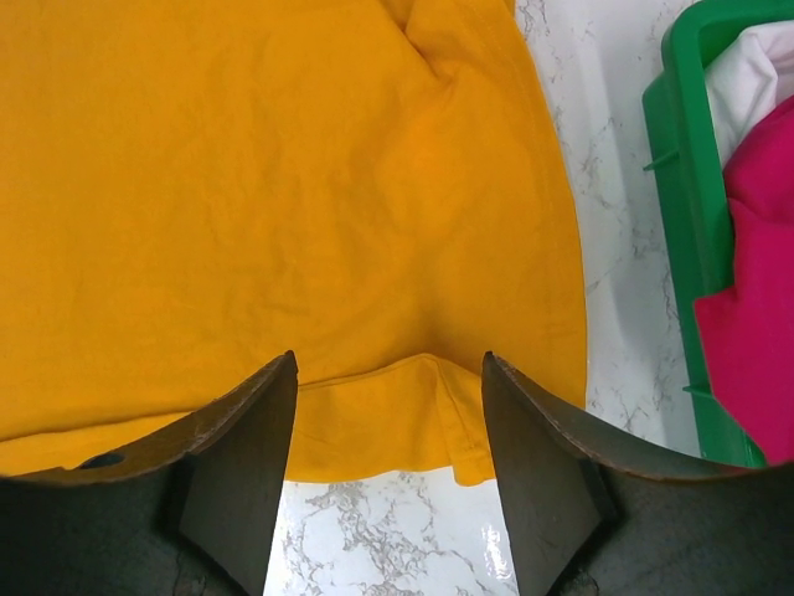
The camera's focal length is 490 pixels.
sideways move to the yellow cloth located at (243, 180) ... Left 8.5 centimetres.
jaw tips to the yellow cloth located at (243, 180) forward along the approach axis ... 15.5 centimetres.
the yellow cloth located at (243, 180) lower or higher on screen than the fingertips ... Higher.
